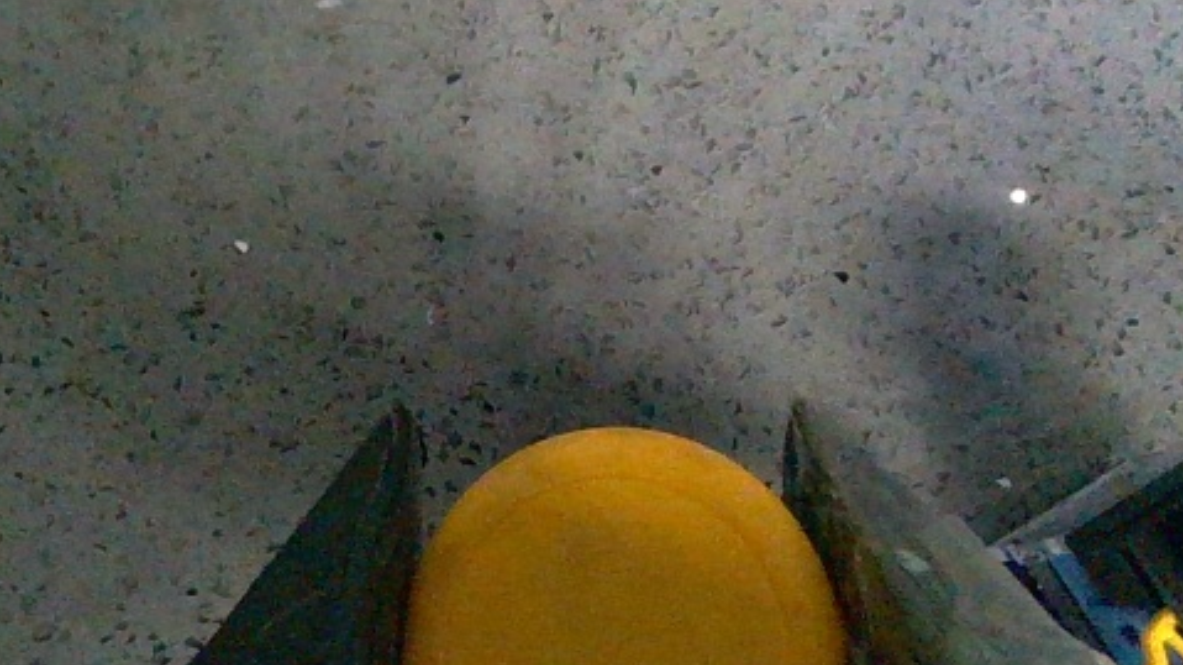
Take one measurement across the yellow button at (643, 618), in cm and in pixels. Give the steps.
Real size ≈ 3.5 cm
Opposite edges: (411, 618), (838, 618)
Apparent size = 838 - 411 = 427 px
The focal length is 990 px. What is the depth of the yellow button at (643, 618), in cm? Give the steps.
Distance from the camera = focal length * real size / apparent size = 990 * 3.5 / 427 = 8.1 cm
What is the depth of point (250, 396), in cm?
16.9
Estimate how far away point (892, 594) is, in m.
0.076
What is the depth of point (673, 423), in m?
0.167
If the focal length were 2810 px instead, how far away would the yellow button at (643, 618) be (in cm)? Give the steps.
Distance from the camera = focal length * real size / apparent size = 2810 * 3.5 / 427 = 23.0 cm
